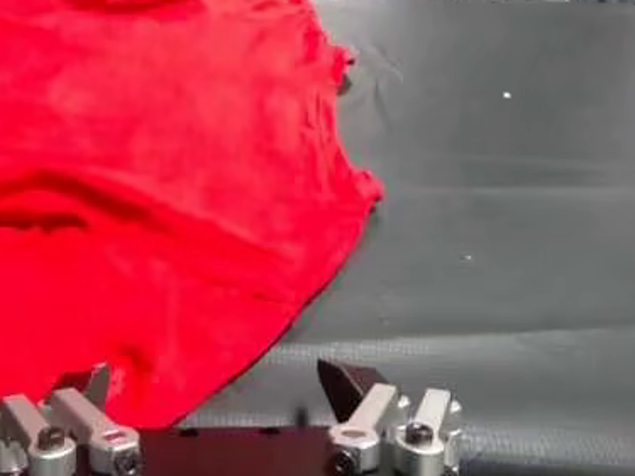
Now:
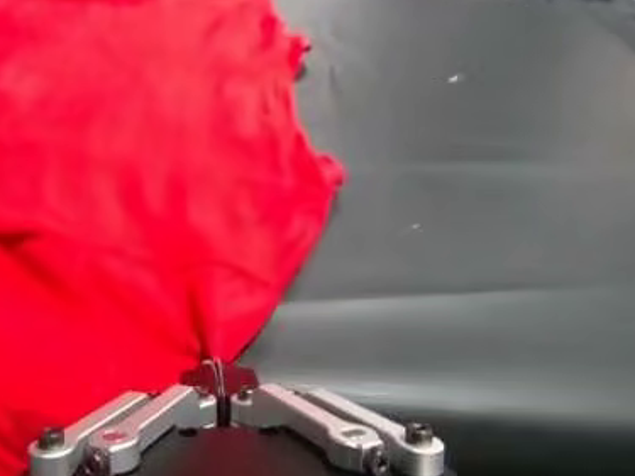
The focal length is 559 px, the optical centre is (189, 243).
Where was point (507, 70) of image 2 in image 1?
[560, 84]
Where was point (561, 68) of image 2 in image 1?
[619, 82]
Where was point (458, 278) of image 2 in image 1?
[508, 314]
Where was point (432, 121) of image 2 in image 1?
[480, 139]
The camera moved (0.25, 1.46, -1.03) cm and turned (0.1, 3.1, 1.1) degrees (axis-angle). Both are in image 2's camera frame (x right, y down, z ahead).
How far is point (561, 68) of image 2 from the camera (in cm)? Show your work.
Match in image 1: (619, 82)
Lens distortion: too large to triangulate
Depth by eye ≈ 51.5 cm
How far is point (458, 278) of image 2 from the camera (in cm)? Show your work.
Match in image 1: (508, 314)
Lens distortion: small
Corrected for the turn = (508, 314) rotated by (-0.1, -3.1, -1.1) degrees = (470, 307)
Disparity in y = 307 - 278 = 29 px
Pixels from centre = 307 - 243 = 64 px
Depth = (focal length · move down - pixels from centre · move ahead) / disparity = (559 · 1.46 - 64 · (-1.03)) / 29 = (816.14 - (-65.92)) / 29 = 882.06 / 29 = 30.4 cm
